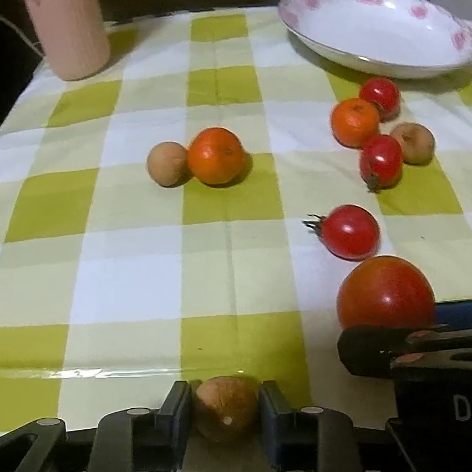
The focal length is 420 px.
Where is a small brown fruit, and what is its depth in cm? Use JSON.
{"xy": [226, 407], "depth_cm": 14.4}
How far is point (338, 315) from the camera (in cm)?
18.0
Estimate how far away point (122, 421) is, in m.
0.100
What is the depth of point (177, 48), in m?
0.334
